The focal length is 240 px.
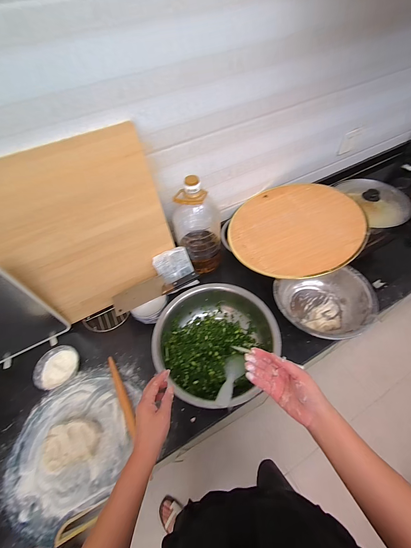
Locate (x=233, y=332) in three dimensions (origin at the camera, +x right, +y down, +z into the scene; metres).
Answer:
(0.087, 0.185, 0.746)

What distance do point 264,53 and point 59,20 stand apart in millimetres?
493

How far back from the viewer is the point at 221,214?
3.078 feet

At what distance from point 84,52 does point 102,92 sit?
0.07 metres

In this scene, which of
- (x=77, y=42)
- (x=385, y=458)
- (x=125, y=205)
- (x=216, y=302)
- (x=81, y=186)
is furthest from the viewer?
(x=385, y=458)

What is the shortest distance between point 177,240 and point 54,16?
56.5 centimetres

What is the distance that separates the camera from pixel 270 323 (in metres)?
0.67

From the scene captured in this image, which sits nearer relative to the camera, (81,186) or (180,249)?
(81,186)

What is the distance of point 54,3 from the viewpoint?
0.41 m

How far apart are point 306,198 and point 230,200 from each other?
292mm

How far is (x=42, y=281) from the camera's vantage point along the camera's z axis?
0.68 meters

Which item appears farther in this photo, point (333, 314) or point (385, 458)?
point (385, 458)

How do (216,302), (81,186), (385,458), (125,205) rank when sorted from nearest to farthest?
1. (81,186)
2. (125,205)
3. (216,302)
4. (385,458)

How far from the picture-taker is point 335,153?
1.06 metres

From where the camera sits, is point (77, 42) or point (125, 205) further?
point (125, 205)

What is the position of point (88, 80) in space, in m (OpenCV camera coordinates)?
(-0.248, -0.411, 0.500)

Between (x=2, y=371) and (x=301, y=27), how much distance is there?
1.33 m

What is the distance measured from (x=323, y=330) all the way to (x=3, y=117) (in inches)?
37.86

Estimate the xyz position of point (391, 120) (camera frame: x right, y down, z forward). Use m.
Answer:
(0.977, -0.809, 1.241)

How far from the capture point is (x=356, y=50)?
0.83 meters

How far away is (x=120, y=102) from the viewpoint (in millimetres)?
554

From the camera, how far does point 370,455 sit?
12.86 inches

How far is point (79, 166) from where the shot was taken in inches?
24.24
